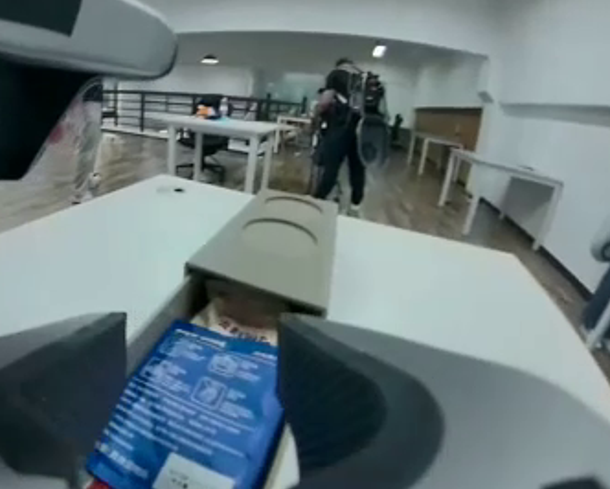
Input: How far away from the viewer does the point at (377, 181) sit? Answer in feet. Digits only.
Output: 14.0
Input: I'd like the distance from the camera to the blue packet. Answer in feet. Digits only. If something is missing from the image, reply "null".
Output: 0.5
